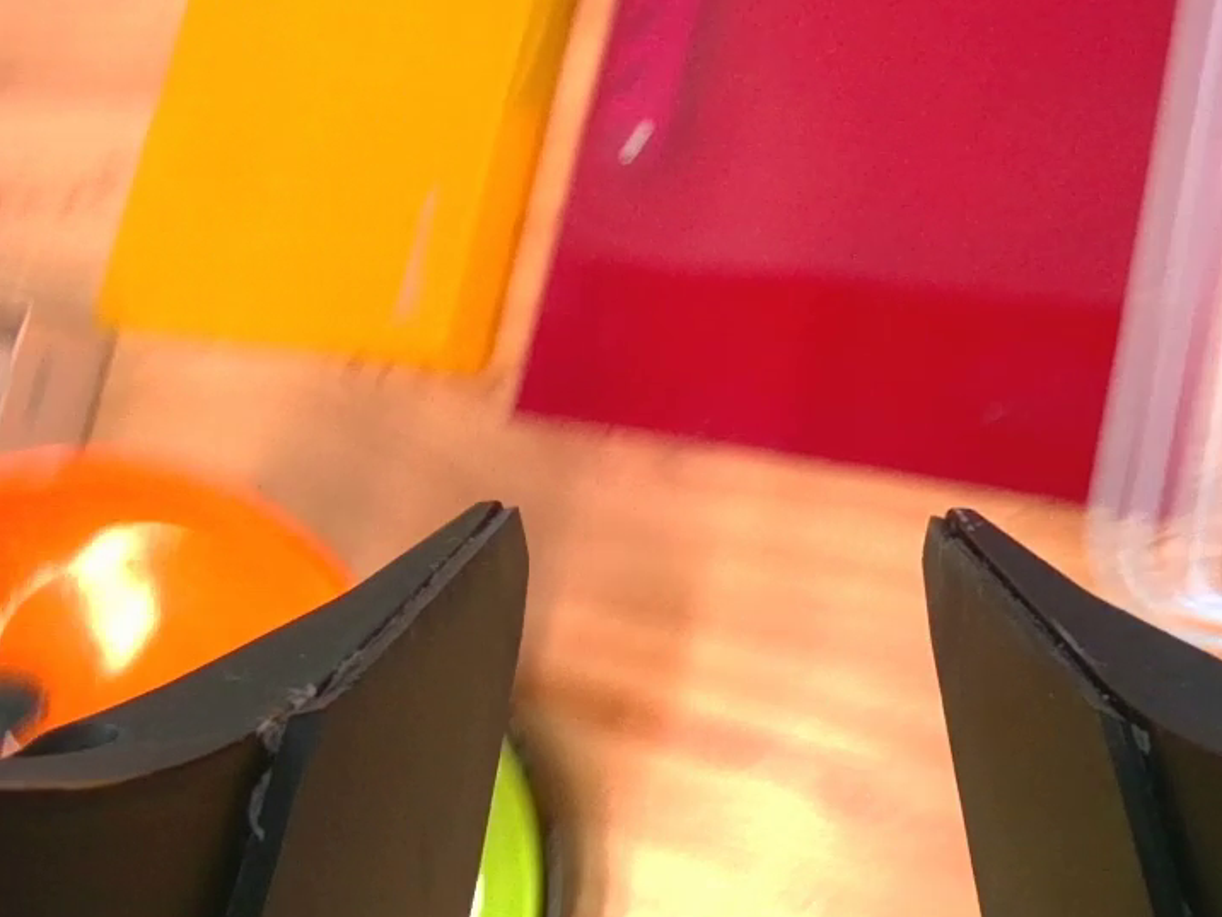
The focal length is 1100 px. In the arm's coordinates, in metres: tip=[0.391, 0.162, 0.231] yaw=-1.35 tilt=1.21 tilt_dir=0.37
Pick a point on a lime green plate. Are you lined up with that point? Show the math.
Lime green plate: at (509, 881)
Where the gripper would land if lowered vertically: (983, 652)
Gap right in the image: about -0.160 m
Gap up in the image: about -0.072 m
Image right, in the arm's axes = (cos(yaw), sin(yaw)) = (cos(-1.35), sin(-1.35)) = (0.219, -0.976)
Image up, in the arm's axes = (-sin(yaw), cos(yaw)) = (0.976, 0.219)
Move = gap right * image right + gap up * image up = -0.160 * (0.219, -0.976) + (-0.072) * (0.976, 0.219) = (-0.105, 0.140) m
Target = tip + move = (0.391, 0.162) + (-0.105, 0.140) = (0.286, 0.302) m
Length of the move = sqrt((-0.105)^2 + 0.140^2) = 0.175 m
Lined up (within 0.02 m)? 0.175 >= 0.02, so no
